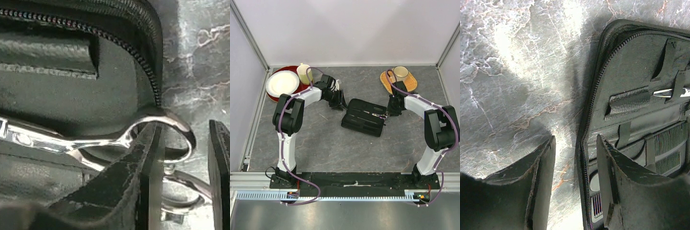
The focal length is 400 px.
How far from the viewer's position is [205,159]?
175 mm

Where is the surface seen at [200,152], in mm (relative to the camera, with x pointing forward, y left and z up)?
(173, -37, -17)

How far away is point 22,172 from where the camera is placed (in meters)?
0.207

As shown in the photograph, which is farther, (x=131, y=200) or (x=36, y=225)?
(x=131, y=200)

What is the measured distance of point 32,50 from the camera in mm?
152

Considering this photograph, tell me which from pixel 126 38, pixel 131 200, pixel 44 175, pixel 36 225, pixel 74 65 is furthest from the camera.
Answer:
pixel 44 175

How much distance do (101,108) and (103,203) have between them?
0.301ft

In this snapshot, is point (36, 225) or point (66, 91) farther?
point (66, 91)

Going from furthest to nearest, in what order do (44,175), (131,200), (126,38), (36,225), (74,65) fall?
(44,175) > (74,65) > (126,38) > (131,200) > (36,225)

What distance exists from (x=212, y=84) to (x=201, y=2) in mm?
34

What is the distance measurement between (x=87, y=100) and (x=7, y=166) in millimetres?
63

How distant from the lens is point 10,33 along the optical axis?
0.151m

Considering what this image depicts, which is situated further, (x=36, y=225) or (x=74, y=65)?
(x=74, y=65)

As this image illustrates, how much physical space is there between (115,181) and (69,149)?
3.61 inches

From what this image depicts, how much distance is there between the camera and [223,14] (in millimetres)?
136

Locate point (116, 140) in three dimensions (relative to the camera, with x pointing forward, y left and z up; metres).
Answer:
(0.172, -0.001, -0.010)

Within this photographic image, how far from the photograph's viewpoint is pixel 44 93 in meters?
0.173

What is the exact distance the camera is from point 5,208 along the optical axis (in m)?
0.038

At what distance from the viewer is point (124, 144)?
0.560 feet

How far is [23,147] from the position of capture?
0.196 m

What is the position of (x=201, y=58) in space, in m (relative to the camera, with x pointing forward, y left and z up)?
(0.148, -0.033, 0.022)

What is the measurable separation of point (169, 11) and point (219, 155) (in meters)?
0.058
